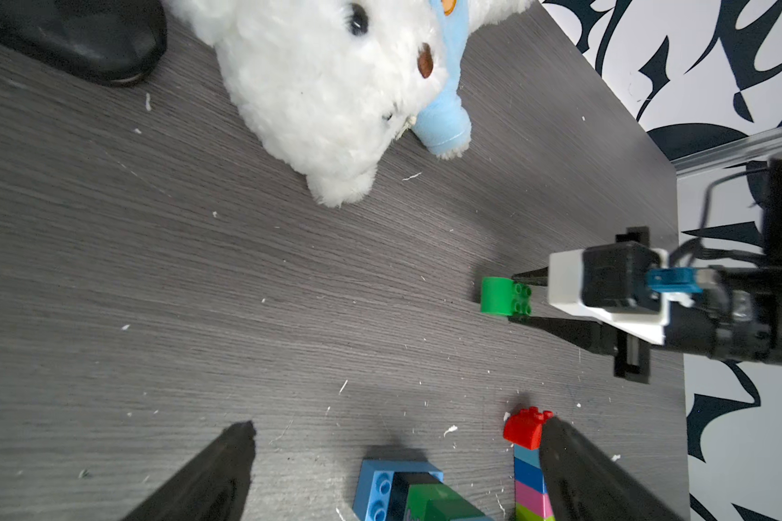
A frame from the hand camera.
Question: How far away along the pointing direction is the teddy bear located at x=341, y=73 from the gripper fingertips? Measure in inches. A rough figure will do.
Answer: Still 4 in.

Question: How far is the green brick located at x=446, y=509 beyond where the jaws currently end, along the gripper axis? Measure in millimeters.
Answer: I'd say 39 mm.

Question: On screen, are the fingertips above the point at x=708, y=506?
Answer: Yes.

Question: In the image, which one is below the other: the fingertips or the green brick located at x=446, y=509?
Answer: In the image, the green brick located at x=446, y=509 is below the fingertips.

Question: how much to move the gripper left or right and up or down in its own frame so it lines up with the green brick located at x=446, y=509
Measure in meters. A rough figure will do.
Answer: It's 0.03 m right and 0.11 m down in the gripper's frame.

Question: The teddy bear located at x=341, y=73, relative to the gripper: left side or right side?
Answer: Left!

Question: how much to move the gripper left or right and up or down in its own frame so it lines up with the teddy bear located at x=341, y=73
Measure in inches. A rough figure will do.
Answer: In gripper coordinates, pointing the fingers straight at the teddy bear located at x=341, y=73 calls for a shift of 1 in left and 4 in up.

